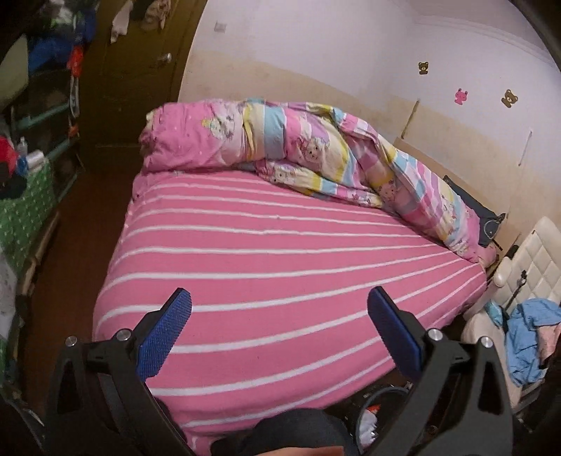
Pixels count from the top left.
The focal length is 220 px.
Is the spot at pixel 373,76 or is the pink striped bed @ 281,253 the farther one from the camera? The spot at pixel 373,76.
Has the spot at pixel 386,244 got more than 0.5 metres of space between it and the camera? Yes.
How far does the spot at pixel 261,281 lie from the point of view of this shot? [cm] 40.7 centimetres.
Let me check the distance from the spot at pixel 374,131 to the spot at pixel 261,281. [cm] 73.9 centimetres.
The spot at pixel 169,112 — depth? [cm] 62.3 centimetres.
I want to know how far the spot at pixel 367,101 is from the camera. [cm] 188.8 centimetres.
